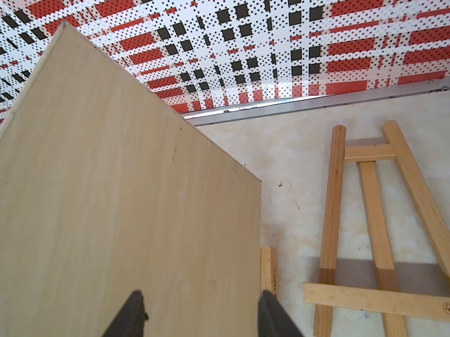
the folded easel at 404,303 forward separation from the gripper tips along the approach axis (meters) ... 0.119
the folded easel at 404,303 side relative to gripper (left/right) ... right
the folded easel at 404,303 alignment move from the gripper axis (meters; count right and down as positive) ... (0.216, 0.156)
